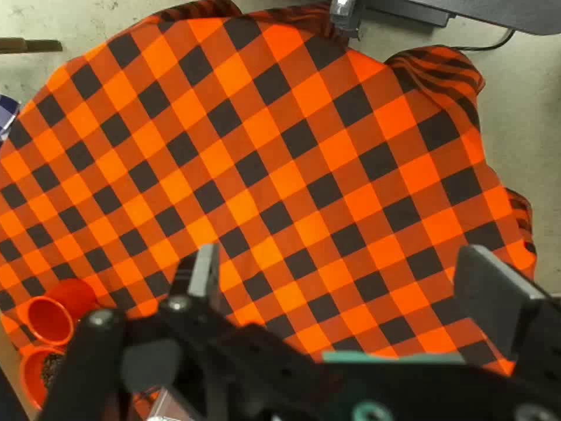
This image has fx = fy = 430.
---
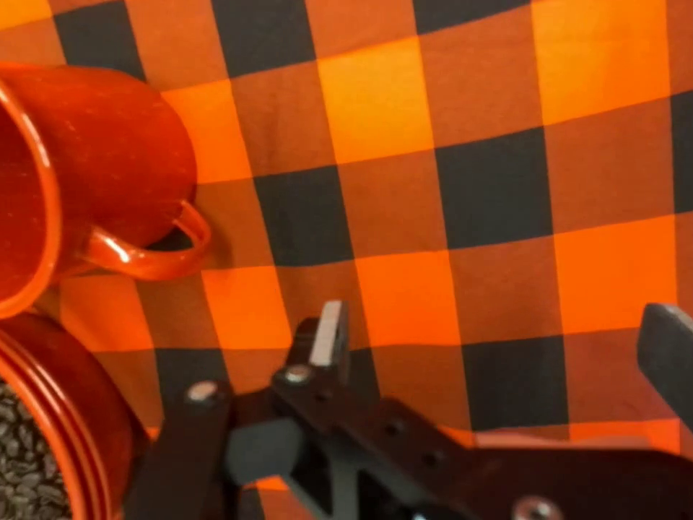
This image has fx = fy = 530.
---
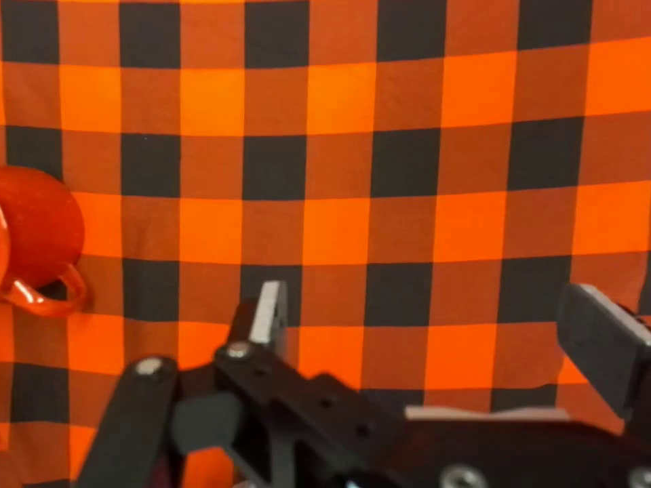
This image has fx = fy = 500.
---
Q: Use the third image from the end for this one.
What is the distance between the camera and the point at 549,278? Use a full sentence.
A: By my estimate, the point at 549,278 is 136 centimetres from the camera.
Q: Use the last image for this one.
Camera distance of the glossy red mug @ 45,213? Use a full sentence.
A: The glossy red mug @ 45,213 is at a depth of 29 centimetres.
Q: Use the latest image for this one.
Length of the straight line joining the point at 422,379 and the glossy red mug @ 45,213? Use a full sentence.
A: The Euclidean distance from the point at 422,379 to the glossy red mug @ 45,213 measures 25 centimetres.
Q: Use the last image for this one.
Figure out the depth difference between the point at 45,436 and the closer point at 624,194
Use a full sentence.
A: The front-to-back separation from the point at 624,194 back to the point at 45,436 is 7 centimetres.
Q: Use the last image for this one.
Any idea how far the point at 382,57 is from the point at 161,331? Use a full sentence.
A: The distance from the point at 382,57 to the point at 161,331 is 23 centimetres.
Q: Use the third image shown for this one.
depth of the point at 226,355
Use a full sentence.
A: The camera sees the point at 226,355 at a depth of 11 centimetres.
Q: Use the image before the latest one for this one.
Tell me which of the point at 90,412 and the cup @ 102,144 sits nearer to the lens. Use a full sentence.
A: Of the point at 90,412 and the cup @ 102,144, the camera is closer to the cup @ 102,144.
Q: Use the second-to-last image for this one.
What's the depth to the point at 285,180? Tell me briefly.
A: The depth of the point at 285,180 is 23 centimetres.
